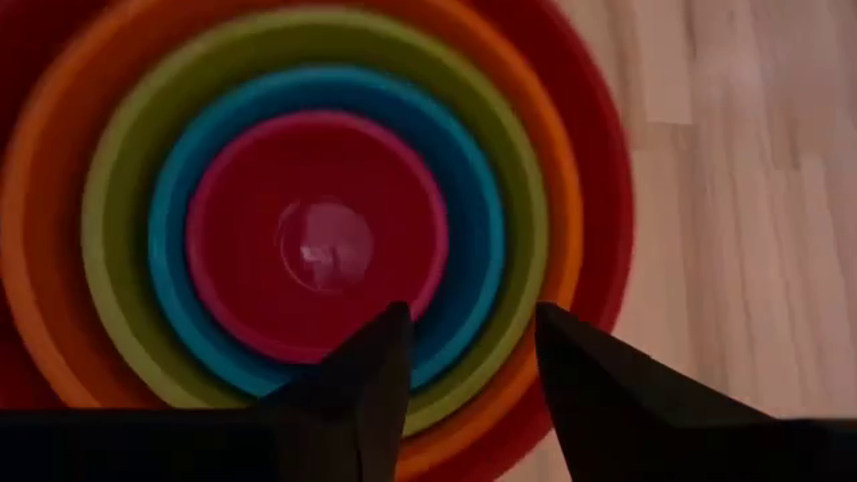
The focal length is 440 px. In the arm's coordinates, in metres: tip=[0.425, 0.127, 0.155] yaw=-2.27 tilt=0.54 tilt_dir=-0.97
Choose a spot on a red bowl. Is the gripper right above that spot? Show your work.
Red bowl: at (319, 240)
Spot straight below the gripper: (421, 315)
Gap right in the image ≈ -0.048 m
Gap up in the image ≈ 0.035 m
Image right, in the arm's axes = (cos(yaw), sin(yaw)) = (cos(-2.27), sin(-2.27)) = (-0.644, -0.765)
Image up, in the arm's axes = (-sin(yaw), cos(yaw)) = (0.765, -0.644)
Move = gap right × image right + gap up × image up = -0.048 × (-0.644, -0.765) + 0.035 × (0.765, -0.644) = (0.058, 0.014) m
Goal = tip + move = (0.425, 0.127) + (0.058, 0.014) = (0.483, 0.141) m
Distance to move = √(0.058² + 0.014²) = 0.060 m
Lined up (within 0.02 m)? 0.060 ≥ 0.02, so no
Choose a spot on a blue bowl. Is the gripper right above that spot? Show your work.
Blue bowl: at (352, 89)
Spot straight below the gripper: (421, 315)
Gap right in the image ≈ -0.033 m
Gap up in the image ≈ 0.102 m
Image right, in the arm's axes = (cos(yaw), sin(yaw)) = (cos(-2.27), sin(-2.27)) = (-0.644, -0.765)
Image up, in the arm's axes = (-sin(yaw), cos(yaw)) = (0.765, -0.644)
Move = gap right × image right + gap up × image up = -0.033 × (-0.644, -0.765) + 0.102 × (0.765, -0.644) = (0.099, -0.040) m
Goal = tip + move = (0.425, 0.127) + (0.099, -0.040) = (0.524, 0.087) m
Distance to move = √(0.099² + (-0.040)²) = 0.107 m
Lined up (within 0.02 m)? 0.107 ≥ 0.02, so no
